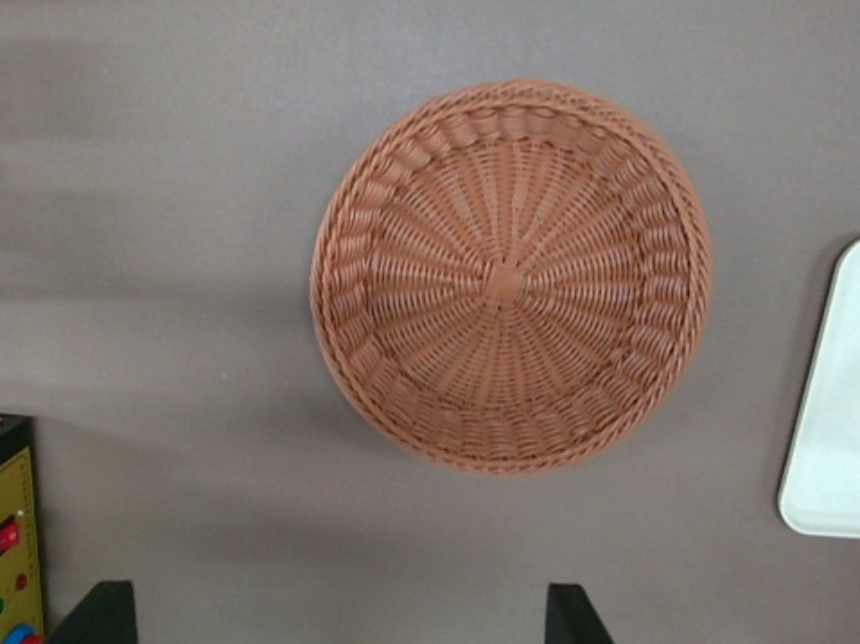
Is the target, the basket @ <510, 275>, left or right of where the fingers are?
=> right
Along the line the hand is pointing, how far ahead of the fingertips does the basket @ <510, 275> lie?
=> 39.8 centimetres
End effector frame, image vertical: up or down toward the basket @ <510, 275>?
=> up
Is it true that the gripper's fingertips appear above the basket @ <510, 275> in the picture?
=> no
